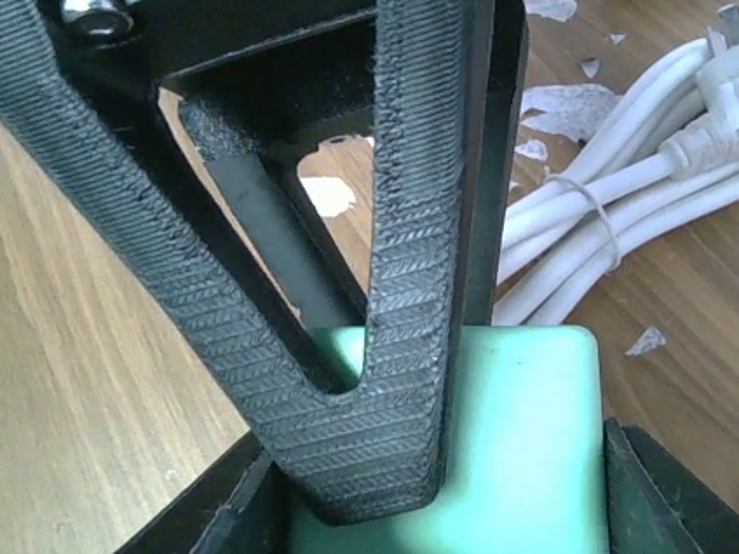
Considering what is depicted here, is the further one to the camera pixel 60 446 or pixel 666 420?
pixel 60 446

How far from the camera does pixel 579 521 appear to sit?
0.265ft

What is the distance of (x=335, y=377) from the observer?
8.7 centimetres

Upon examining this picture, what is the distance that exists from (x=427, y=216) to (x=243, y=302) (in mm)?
23

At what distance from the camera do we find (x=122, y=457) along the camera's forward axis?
0.21 metres

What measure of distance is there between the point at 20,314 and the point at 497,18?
0.20 m

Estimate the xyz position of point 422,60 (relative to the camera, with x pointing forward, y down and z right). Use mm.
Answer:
(66, -21, 5)

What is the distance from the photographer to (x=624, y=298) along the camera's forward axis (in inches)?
7.87

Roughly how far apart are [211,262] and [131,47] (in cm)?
2.6

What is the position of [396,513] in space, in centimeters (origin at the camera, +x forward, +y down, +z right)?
(8.0, 2.7, 0.3)

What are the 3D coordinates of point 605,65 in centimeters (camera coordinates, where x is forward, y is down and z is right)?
(24.1, -7.8, 8.7)

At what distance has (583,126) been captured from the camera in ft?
0.76

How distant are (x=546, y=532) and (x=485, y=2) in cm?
6.1

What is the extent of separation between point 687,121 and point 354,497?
0.18 metres

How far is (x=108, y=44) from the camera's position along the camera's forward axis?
3.03 inches

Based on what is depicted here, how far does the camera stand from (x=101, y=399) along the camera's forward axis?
226 millimetres

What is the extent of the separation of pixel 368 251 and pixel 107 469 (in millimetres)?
102

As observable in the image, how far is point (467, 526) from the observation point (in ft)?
0.27

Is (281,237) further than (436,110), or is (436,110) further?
(281,237)

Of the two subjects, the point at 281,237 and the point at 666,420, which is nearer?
the point at 281,237

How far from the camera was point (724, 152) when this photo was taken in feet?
0.60

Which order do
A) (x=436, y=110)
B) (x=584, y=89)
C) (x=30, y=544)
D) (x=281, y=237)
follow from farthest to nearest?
(x=584, y=89)
(x=30, y=544)
(x=281, y=237)
(x=436, y=110)

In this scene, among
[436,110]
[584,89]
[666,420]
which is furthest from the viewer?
[584,89]
